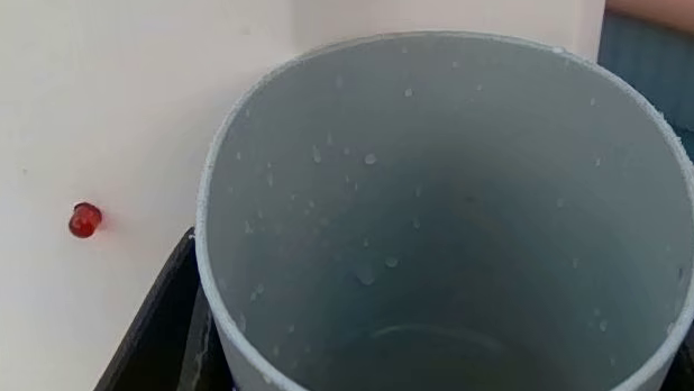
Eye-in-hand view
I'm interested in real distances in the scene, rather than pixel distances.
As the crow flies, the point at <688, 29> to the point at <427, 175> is 105.2 cm.
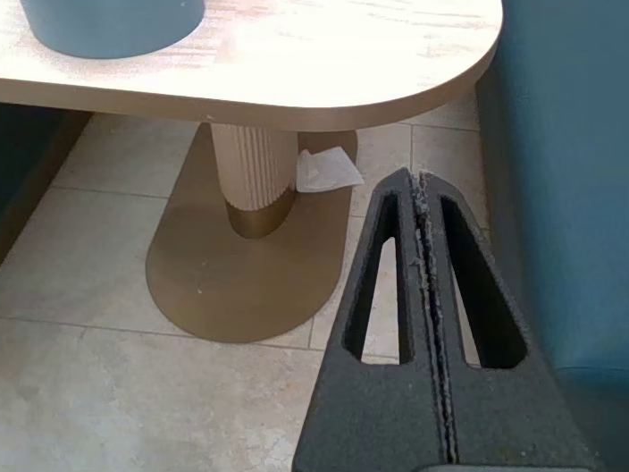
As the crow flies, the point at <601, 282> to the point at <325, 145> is 76.8 cm.
